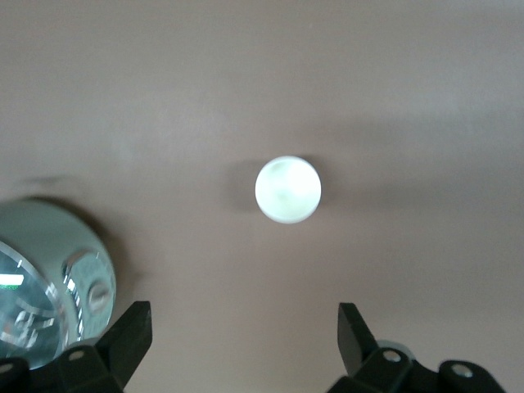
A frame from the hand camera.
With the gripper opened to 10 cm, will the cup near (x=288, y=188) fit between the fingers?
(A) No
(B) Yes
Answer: B
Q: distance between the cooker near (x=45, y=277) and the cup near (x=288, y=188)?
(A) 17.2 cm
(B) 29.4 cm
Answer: B
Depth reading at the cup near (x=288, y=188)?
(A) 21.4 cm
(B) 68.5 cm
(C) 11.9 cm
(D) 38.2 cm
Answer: D
